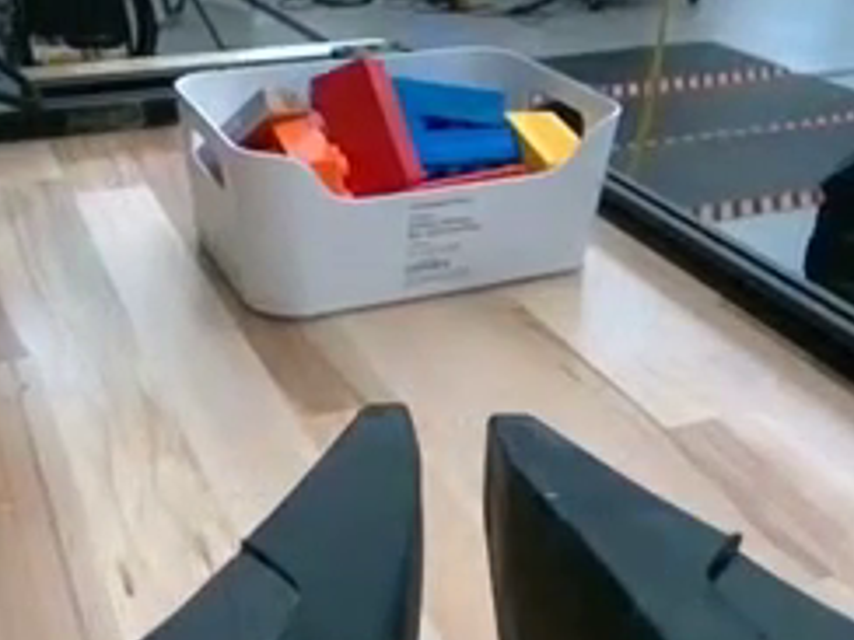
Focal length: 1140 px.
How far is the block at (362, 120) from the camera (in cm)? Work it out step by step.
True size ≈ 6.3 cm
Endpoints: (342, 66), (388, 191)
Size in the image = √((388 - 342)² + (191 - 66)²) = 133 px
Distance = focal length × true size / size in the image = 1140 × 6.3 / 133 = 54.0 cm
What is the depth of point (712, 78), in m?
4.107
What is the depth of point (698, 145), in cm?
344.9
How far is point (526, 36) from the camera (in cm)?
444.9
